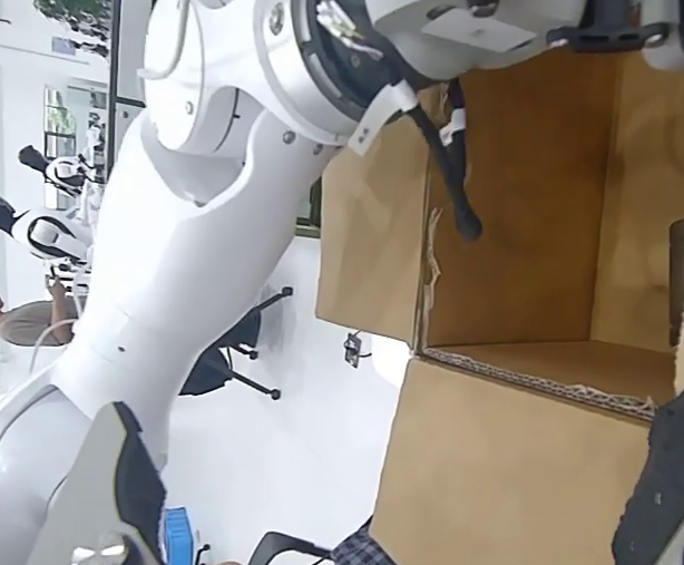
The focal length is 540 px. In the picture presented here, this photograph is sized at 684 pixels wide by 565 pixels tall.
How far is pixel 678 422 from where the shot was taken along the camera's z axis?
84 millimetres

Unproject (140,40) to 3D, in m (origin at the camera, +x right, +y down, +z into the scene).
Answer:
(-0.616, -0.732, 1.836)

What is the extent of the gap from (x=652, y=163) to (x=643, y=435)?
240mm

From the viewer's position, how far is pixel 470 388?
0.266m

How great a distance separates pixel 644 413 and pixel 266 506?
9.589 feet

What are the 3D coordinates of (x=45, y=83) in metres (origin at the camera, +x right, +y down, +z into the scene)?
(-2.899, -1.921, 5.865)

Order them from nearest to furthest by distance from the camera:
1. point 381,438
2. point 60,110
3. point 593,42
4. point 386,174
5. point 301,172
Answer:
point 593,42, point 301,172, point 386,174, point 381,438, point 60,110

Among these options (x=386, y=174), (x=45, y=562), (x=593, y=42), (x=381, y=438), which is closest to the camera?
(x=45, y=562)

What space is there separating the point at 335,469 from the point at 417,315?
6.545 feet

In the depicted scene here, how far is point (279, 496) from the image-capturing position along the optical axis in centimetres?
266.1

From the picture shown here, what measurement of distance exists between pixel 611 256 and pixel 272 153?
25.2 cm

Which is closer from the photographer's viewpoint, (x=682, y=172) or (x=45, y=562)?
(x=45, y=562)

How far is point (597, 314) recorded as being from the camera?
377 millimetres

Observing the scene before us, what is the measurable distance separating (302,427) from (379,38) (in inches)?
95.85

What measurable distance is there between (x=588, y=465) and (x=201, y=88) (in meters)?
0.230

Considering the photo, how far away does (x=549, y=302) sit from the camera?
36.8 centimetres

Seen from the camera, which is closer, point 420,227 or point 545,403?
point 545,403

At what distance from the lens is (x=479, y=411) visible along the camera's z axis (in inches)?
10.05

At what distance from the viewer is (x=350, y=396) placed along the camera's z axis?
2131mm

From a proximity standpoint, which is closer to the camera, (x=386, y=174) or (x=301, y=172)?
(x=301, y=172)

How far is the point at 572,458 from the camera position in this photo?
198mm

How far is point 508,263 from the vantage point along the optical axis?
1.172 feet

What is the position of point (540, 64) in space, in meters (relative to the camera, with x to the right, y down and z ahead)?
(0.131, -0.146, 0.363)
